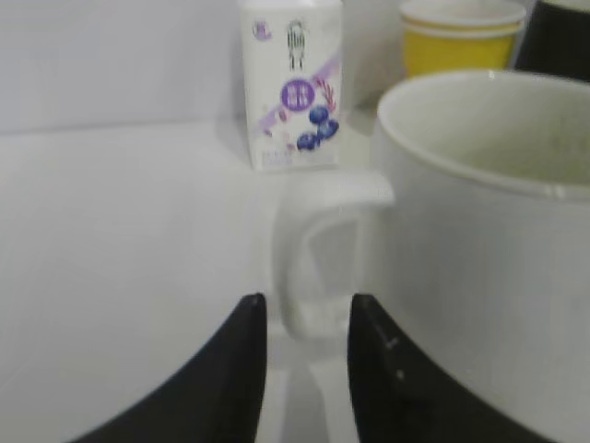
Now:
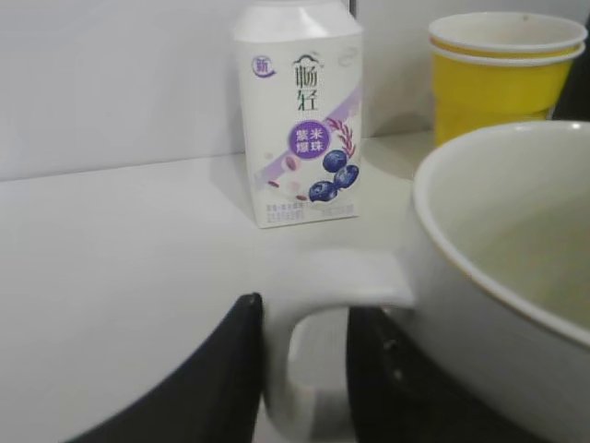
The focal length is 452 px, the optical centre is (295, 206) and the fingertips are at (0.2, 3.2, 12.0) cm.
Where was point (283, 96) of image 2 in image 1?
[277, 57]
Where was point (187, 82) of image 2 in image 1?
[198, 52]
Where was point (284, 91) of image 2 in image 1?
[278, 53]
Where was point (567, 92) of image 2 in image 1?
[510, 64]
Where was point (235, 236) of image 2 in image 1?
[236, 177]
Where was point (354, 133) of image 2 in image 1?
[335, 92]
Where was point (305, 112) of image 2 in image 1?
[295, 71]
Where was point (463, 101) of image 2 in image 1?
[425, 68]
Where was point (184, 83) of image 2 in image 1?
[195, 53]
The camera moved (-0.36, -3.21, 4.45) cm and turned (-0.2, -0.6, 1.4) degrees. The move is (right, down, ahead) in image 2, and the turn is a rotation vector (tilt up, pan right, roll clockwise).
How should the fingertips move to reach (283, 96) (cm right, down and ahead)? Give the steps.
In image 1: (277, 57)
Lens distortion: small
Corrected for the turn = (277, 57) rotated by (0.2, 0.6, -1.4) degrees = (278, 56)
Parallax in y = 56 - 96 = -40 px
Pixels from centre = 56 - 206 = -150 px
Depth = (focal length × move down - pixels from centre × move ahead) / parallax = (452 × (-3.21) - (-150) × 4.45) / (-40) = (-1450.92 - (-667.5)) / (-40) = -783.42 / (-40) = 19.6 cm
Right of the camera = (x - centre x) × depth / focal length = (283 - 295) × 19.6 / 452 = -0.5 cm
Down from the camera = (y - centre y) × depth / focal length = (96 - 206) × 19.6 / 452 = -4.8 cm
Offset = (right, down, depth) - fingertips = (-0.5, -4.8, 19.6) - (0.2, 3.2, 12.0) = (-0.7, -8.0, 7.6) cm
Between the fingers? no
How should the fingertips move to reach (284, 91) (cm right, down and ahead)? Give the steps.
In image 1: (278, 53)
Lens distortion: small
Corrected for the turn = (278, 53) rotated by (0.2, 0.6, -1.4) degrees = (279, 52)
Parallax in y = 52 - 91 = -39 px
Pixels from centre = 52 - 206 = -154 px
Depth = (focal length × move down - pixels from centre × move ahead) / parallax = (452 × (-3.21) - (-154) × 4.45) / (-39) = (-1450.92 - (-685.3)) / (-39) = -765.62 / (-39) = 19.6 cm
Right of the camera = (x - centre x) × depth / focal length = (284 - 295) × 19.6 / 452 = -0.5 cm
Down from the camera = (y - centre y) × depth / focal length = (91 - 206) × 19.6 / 452 = -5.0 cm
Offset = (right, down, depth) - fingertips = (-0.5, -5.0, 19.6) - (0.2, 3.2, 12.0) = (-0.7, -8.2, 7.6) cm
Between the fingers? no
